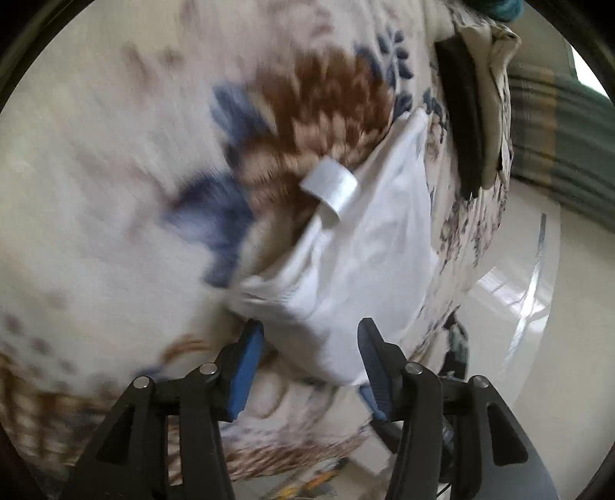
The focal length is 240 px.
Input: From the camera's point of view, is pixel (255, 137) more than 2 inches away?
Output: yes
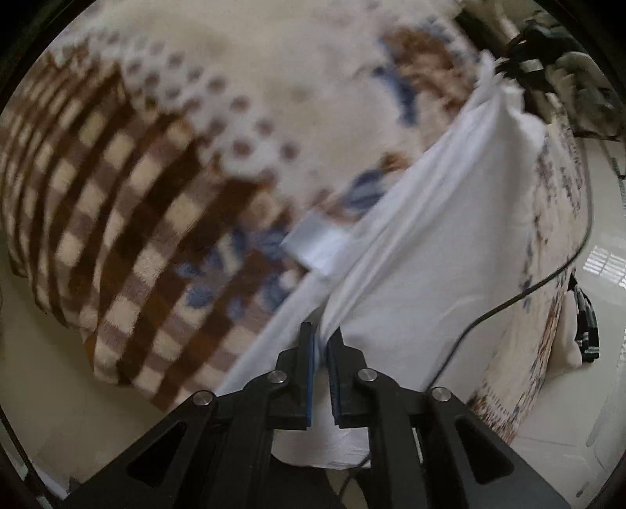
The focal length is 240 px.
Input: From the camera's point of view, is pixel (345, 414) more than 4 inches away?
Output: no
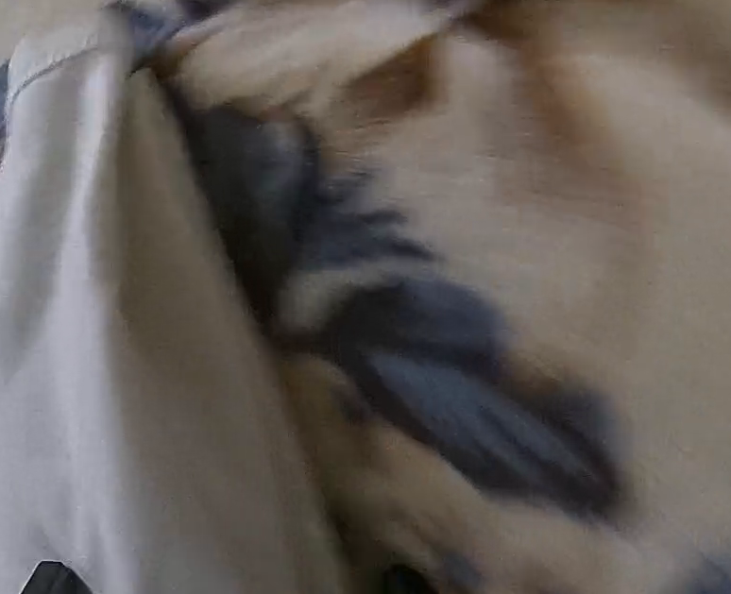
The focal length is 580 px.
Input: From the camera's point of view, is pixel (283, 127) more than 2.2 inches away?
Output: yes
